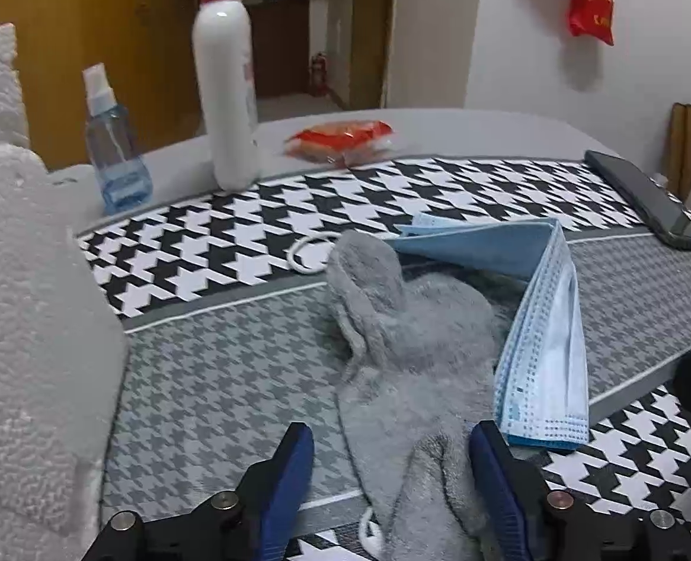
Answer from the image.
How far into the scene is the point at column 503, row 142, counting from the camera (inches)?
Its depth is about 13.5 in.
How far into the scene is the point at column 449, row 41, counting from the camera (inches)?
I'd estimate 44.7 in.
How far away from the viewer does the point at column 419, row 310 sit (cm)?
Close to 15.3 cm.
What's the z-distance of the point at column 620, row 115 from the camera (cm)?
124.4 cm.
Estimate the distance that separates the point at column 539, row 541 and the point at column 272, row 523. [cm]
Roughly 6.1 cm.
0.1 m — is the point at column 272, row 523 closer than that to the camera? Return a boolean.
true
